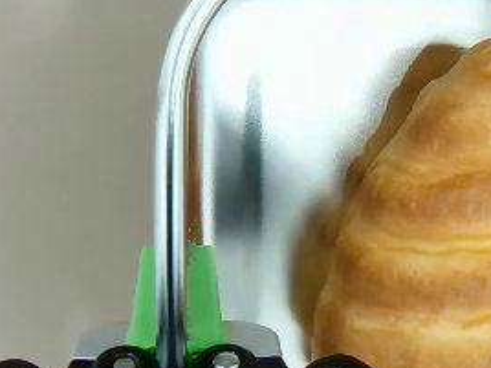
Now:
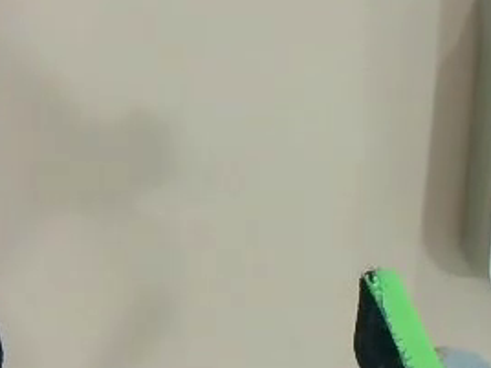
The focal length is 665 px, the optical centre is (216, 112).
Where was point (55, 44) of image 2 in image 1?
out of view
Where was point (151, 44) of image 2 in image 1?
out of view
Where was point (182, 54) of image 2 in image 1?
out of view
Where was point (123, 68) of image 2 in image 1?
out of view
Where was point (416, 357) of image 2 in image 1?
on the gripper
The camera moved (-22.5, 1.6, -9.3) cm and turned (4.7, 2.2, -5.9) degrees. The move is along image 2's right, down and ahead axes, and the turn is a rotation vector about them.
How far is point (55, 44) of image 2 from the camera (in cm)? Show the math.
Match in image 1: out of view, so can't triangulate
Depth by eye ≈ 32.1 cm
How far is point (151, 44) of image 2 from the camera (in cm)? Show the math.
Match in image 1: out of view, so can't triangulate
Depth by eye ≈ 32.6 cm
